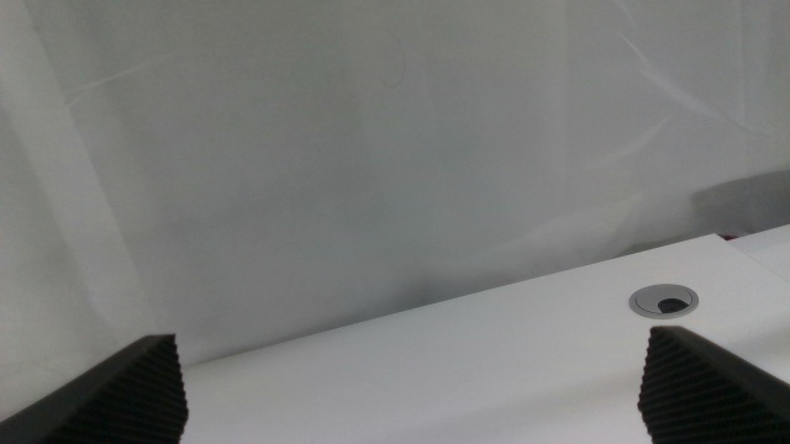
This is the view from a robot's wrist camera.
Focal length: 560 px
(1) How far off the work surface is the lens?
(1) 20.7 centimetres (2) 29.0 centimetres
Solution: (2)
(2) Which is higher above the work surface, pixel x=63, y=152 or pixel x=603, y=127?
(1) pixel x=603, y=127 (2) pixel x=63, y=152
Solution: (2)
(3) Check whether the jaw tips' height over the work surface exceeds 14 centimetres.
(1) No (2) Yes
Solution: (2)
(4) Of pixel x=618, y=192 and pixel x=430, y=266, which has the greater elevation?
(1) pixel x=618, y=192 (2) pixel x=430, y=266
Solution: (1)
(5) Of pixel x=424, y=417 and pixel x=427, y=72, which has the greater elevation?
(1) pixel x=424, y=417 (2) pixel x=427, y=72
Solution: (2)
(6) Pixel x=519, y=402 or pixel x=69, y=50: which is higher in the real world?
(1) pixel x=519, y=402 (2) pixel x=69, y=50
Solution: (2)
